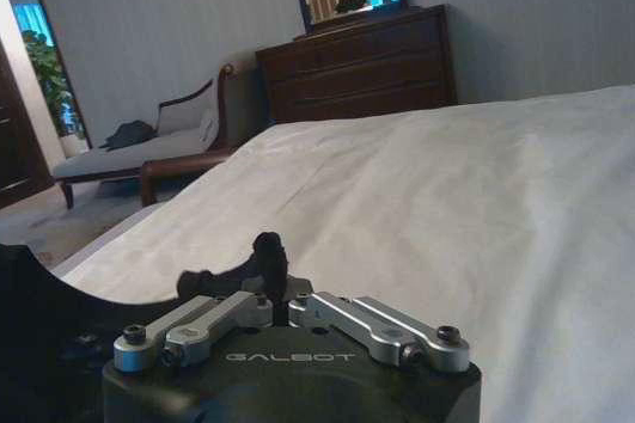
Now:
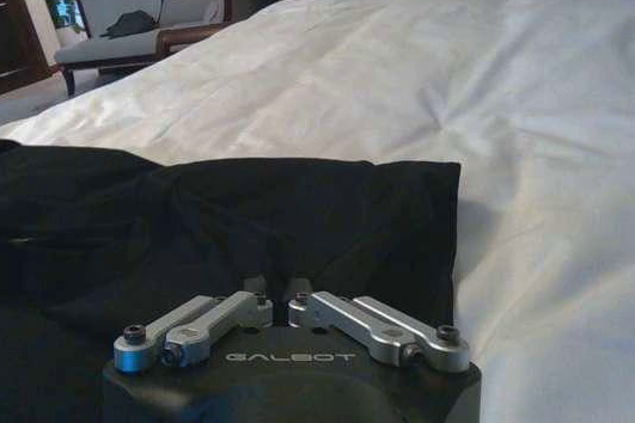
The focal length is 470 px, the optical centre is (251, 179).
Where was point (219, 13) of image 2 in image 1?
[214, 123]
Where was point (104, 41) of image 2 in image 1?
[103, 153]
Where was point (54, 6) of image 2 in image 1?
[58, 116]
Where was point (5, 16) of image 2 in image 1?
[8, 131]
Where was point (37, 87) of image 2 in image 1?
[37, 200]
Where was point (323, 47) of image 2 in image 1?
[300, 239]
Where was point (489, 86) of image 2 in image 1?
[528, 384]
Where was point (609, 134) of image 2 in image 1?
out of view
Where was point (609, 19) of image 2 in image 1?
out of view
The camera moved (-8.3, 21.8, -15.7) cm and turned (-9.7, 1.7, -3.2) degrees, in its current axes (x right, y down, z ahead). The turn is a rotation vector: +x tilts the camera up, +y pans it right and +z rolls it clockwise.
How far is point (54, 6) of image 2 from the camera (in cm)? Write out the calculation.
In image 1: (58, 116)
Lens distortion: small
With the camera's turn undone = (58, 116) rotated by (9.7, -1.7, 3.2) degrees = (40, 19)
Parallax in x = 40 - 54 = -14 px
Pixels from centre = 40 - 251 = -211 px
Depth = (focal length * move right - pixels from centre * move ahead) / parallax = (470 * (-8.3) - (-211) * (-15.7)) / (-14) = (-3901 - 3312.7) / (-14) = -7213.7 / (-14) = 515.3 cm
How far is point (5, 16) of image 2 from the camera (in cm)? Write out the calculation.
In image 1: (8, 131)
Lens distortion: small
With the camera's turn undone = (8, 131) rotated by (9.7, -1.7, 3.2) degrees = (-13, 32)
Parallax in x = -13 - 5 = -18 px
Pixels from centre = -13 - 251 = -264 px
Depth = (focal length * move right - pixels from centre * move ahead) / parallax = (470 * (-8.3) - (-264) * (-15.7)) / (-18) = (-3901 - 4144.8) / (-18) = -8045.8 / (-18) = 447.0 cm
